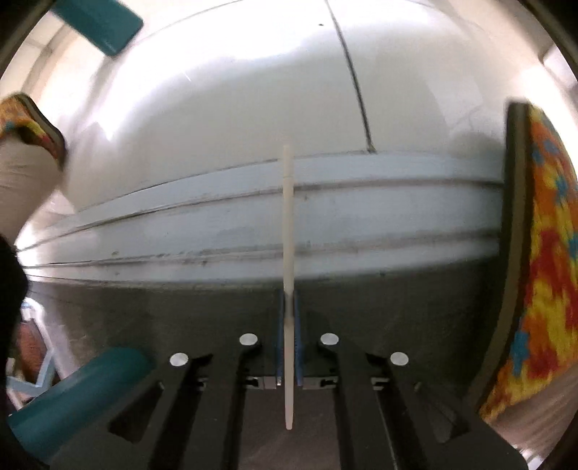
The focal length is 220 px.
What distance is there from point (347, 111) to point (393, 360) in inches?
6.93

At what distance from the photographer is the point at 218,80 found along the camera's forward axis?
16.6 centimetres

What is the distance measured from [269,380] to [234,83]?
8.88 inches

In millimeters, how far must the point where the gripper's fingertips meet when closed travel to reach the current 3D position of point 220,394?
81

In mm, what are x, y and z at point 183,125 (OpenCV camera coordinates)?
(-100, -112, 174)

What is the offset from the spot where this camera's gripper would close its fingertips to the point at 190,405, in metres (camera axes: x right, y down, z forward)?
(-0.034, 0.019, -0.075)

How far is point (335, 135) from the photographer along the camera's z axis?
159mm

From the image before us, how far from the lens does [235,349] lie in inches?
2.86

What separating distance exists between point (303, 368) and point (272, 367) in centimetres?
1.1

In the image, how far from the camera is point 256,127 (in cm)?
16.6

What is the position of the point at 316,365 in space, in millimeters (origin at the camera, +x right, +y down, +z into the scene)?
(10, 44, 71)

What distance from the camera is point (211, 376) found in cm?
5.8

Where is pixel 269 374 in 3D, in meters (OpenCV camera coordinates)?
(-0.006, 0.045, 0.066)

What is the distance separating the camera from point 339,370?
6.3cm

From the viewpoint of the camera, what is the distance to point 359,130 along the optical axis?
15.6cm

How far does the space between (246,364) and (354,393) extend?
0.04 m

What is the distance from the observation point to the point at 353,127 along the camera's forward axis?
0.512 feet

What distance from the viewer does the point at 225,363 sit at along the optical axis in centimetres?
6.5
